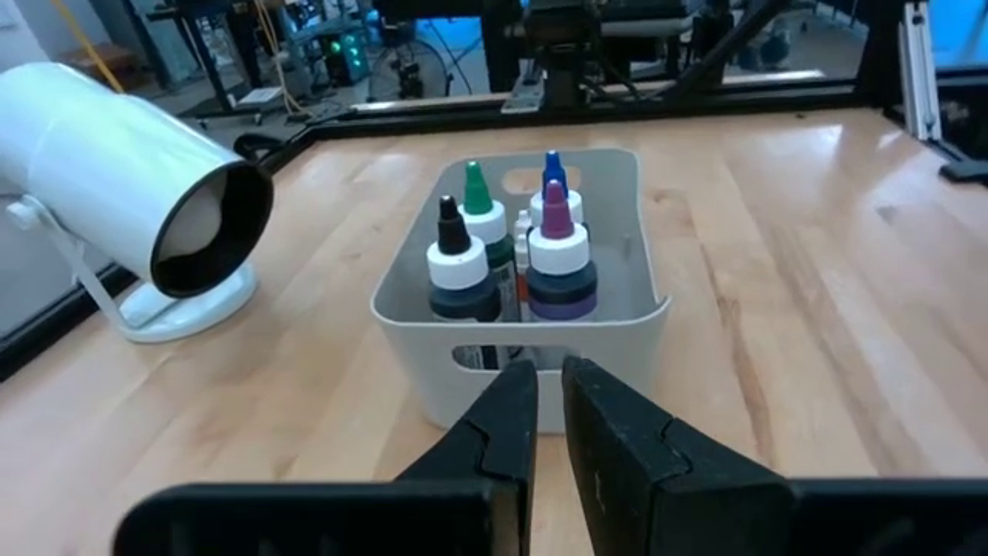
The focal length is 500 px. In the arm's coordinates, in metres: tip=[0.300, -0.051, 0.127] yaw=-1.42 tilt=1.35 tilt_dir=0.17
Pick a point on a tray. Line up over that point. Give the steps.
Tray: pixel (619, 334)
Spot straight below the gripper: below the picture
Offset right in the picture ≈ 0.036 m
Offset up in the picture ≈ 0.084 m
Picture right, in the arm's axes = (cos(yaw), sin(yaw)) = (cos(-1.42), sin(-1.42)) = (0.150, -0.989)
Picture up, in the arm's axes = (-sin(yaw), cos(yaw)) = (0.989, 0.150)
Move = offset right × picture right + offset up × picture up = 0.036 × (0.150, -0.989) + 0.084 × (0.989, 0.150) = (0.088, -0.023) m
Target = tip + move = (0.300, -0.051) + (0.088, -0.023) = (0.388, -0.074) m
Distance to move = √(0.088² + (-0.023)²) = 0.091 m
Lined up to begin with (within 0.02 m)? 0.091 ≥ 0.02, so no
